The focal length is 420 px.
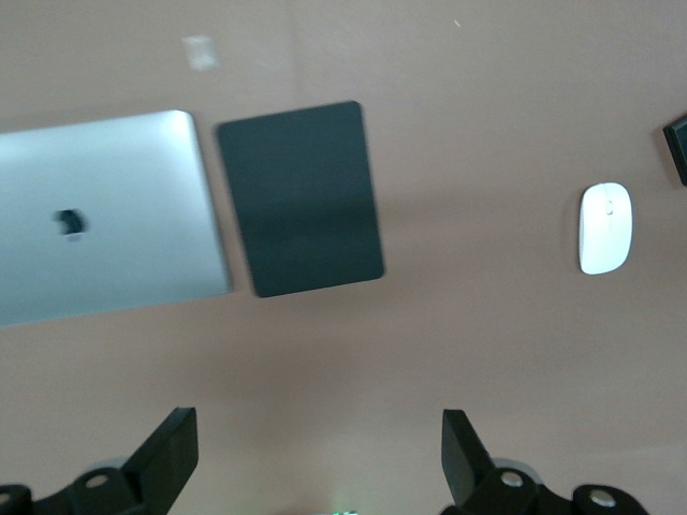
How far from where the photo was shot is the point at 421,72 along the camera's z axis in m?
0.440

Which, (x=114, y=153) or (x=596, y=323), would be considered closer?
(x=114, y=153)

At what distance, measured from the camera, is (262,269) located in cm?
50.0

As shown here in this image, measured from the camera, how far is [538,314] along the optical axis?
542mm

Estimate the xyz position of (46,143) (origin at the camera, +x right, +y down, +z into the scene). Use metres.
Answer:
(-0.315, -0.125, 0.433)

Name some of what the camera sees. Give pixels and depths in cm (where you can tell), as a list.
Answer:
- mouse [607, 227]: 49.4 cm
- phone [678, 145]
- laptop [102, 230]: 46.5 cm

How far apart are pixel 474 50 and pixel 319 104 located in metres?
0.173

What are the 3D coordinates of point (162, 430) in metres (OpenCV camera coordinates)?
(-0.059, 0.054, 0.131)

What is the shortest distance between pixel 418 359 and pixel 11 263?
503mm

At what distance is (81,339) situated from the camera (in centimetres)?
51.7

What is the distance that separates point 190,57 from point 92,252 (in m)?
0.243

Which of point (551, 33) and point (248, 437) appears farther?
point (248, 437)

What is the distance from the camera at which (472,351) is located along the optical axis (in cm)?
55.4

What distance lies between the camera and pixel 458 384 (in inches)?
22.42

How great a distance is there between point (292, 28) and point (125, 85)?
183 millimetres

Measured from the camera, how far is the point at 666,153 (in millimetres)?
483

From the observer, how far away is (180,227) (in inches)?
18.44

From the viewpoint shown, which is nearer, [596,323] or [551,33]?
[551,33]
